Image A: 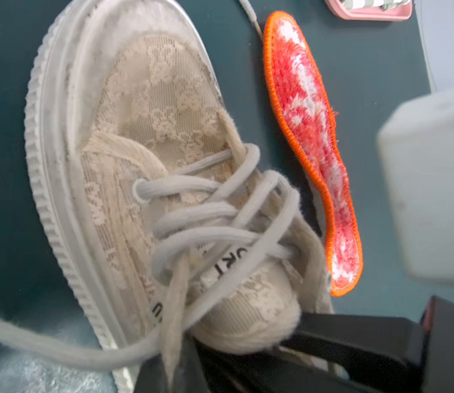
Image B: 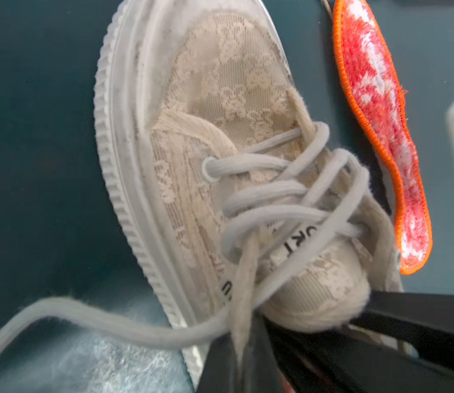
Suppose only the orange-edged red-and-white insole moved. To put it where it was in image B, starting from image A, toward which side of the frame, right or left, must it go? Right.
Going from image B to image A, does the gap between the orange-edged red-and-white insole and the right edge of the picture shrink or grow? Grow.
